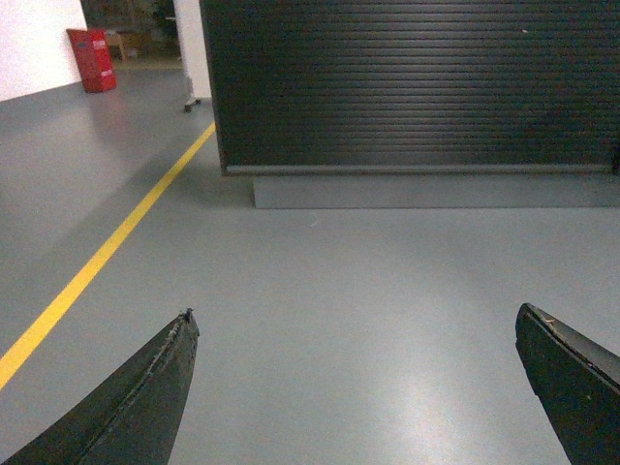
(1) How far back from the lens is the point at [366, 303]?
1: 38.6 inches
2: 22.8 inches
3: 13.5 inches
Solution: 1
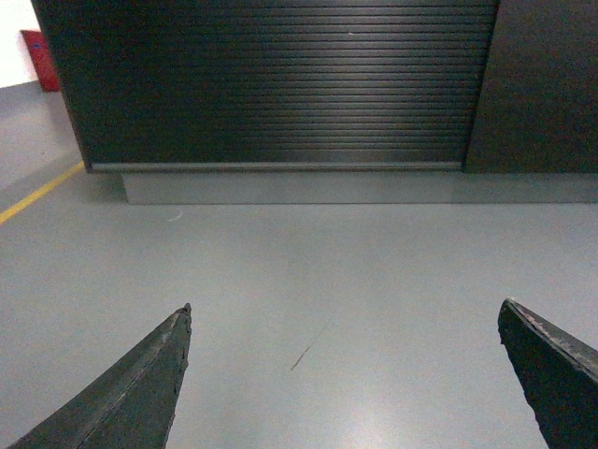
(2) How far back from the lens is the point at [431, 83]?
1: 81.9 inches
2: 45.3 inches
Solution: 2
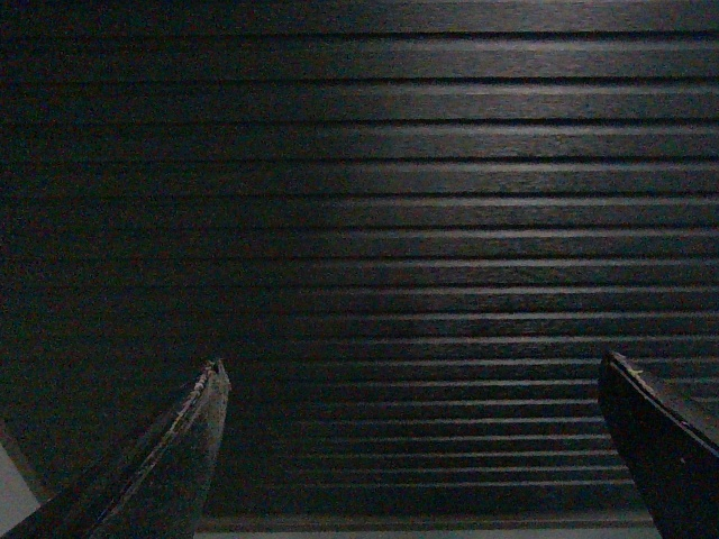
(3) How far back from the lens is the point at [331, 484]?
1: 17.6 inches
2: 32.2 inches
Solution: 1
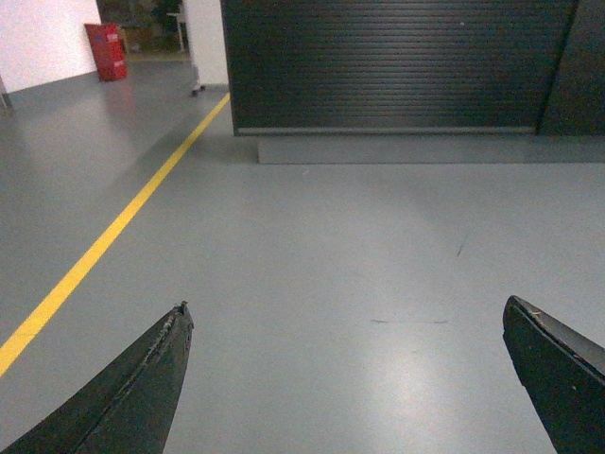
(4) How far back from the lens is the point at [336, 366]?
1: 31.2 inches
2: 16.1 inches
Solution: 1
